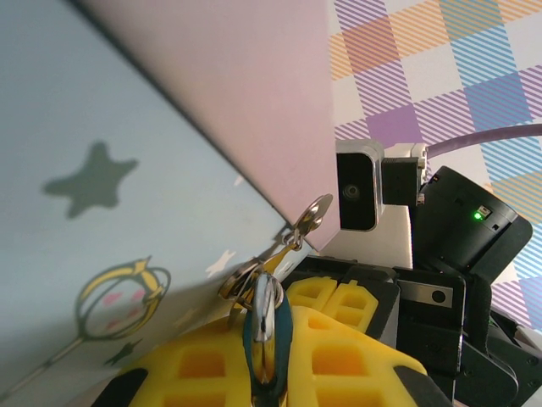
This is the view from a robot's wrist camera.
<question>Could you work out the distance between the spot at pixel [121, 213] and the silvery latch at [311, 217]?
[A] 0.260 m
[B] 0.127 m
[C] 0.062 m
[D] 0.031 m</question>
<answer>C</answer>
<question>Compute the depth of the silvery latch at [311, 217] in camera coordinates.
[A] 0.101 m
[B] 0.169 m
[C] 0.060 m
[D] 0.036 m</question>
<answer>A</answer>
<question>More than 0.03 m between the camera and the spot at pixel [333, 362]?
[A] Yes
[B] No</question>
<answer>A</answer>
<question>Could you estimate how far the padlock at [267, 326] is from the camera?
[A] 0.028 m
[B] 0.067 m
[C] 0.043 m</question>
<answer>B</answer>
<question>Quick one: depth of the spot at pixel [414, 157]?
[A] 0.456 m
[B] 0.269 m
[C] 0.159 m</question>
<answer>C</answer>
<question>Find the depth of the spot at pixel [492, 40].
[A] 0.272 m
[B] 0.580 m
[C] 0.127 m
[D] 1.238 m</question>
<answer>B</answer>
<question>Tell me if the spot at pixel [459, 391] is nearer to the camera than 0.45 m.
[A] Yes
[B] No</question>
<answer>A</answer>
